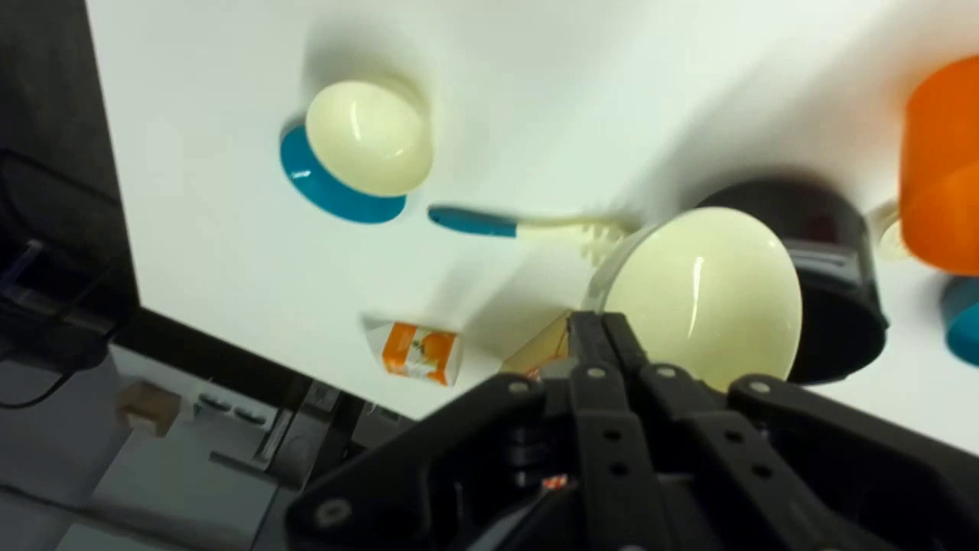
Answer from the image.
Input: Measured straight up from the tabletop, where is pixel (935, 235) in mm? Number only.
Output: 68
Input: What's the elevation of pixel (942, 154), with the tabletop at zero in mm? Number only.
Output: 65
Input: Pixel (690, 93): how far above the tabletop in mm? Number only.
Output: 0
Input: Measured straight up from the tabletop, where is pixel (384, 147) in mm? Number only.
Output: 15
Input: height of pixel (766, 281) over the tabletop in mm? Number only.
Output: 133
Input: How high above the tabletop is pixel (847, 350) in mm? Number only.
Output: 83
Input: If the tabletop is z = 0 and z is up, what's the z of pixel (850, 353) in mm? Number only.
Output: 85
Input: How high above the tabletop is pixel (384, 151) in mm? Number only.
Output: 17
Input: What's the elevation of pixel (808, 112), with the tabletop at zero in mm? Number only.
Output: 0
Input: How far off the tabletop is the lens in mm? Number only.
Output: 287
